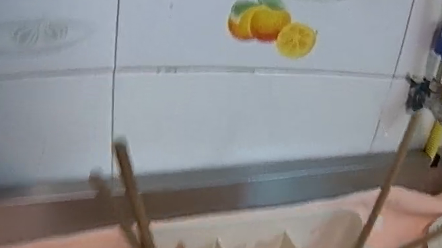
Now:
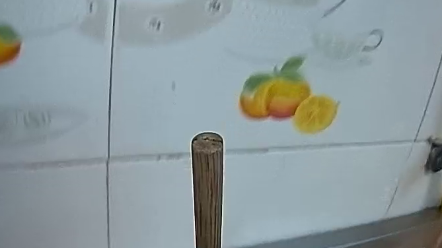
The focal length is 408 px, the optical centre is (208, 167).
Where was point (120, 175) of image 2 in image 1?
[124, 84]
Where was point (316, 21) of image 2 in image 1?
out of view
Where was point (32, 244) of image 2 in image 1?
[43, 151]
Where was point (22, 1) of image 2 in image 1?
out of view
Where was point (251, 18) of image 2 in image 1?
out of view
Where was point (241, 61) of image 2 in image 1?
out of view
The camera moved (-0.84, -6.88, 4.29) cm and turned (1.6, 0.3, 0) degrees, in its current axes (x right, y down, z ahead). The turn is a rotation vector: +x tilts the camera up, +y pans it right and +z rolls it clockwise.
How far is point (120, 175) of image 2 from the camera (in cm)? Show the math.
Same point in image 1: (124, 84)
Lens distortion: small
Without the rotation = (124, 84) rotated by (-1.6, -0.3, 0) degrees = (122, 96)
Shift in y = 96 - 175 = -79 px
Pixels from centre = 96 - 167 = -71 px
Depth = (focal length * move down - pixels from centre * move ahead) / shift = (408 * (-6.88) - (-71) * 4.29) / (-79) = (-2807.04 - (-304.59)) / (-79) = -2502.45 / (-79) = 31.7 cm
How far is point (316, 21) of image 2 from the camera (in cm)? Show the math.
Same point in image 1: out of view, so can't triangulate
Estimated depth ~ 29.7 cm
